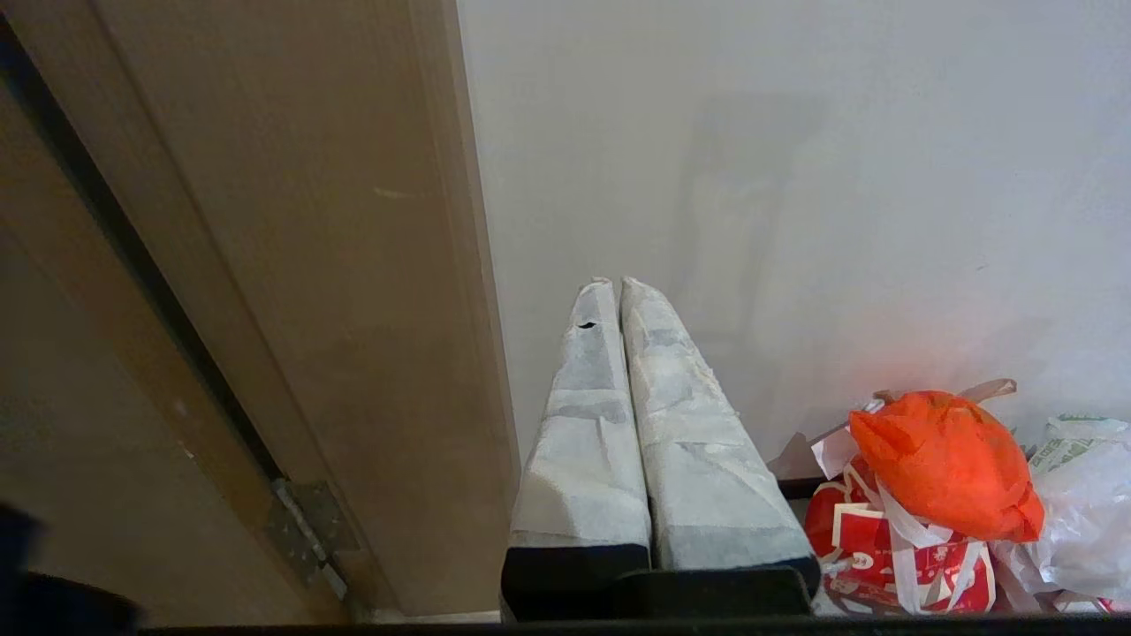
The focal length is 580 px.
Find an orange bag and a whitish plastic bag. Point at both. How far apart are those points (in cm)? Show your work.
Orange bag: at (944, 456), depth ≈ 68.3 cm
Whitish plastic bag: at (1078, 559), depth ≈ 74.0 cm
Difference in the image plane ≈ 25.7 cm
Depth difference = 74.0 − 68.3 = 5.7 cm
Straight-line distance = √(difference in the image plane² + depth difference²) = √(25.7² + 5.7²) = 26.3 cm
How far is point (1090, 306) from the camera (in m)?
0.751
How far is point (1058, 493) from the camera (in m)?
0.757
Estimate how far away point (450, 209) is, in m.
0.421
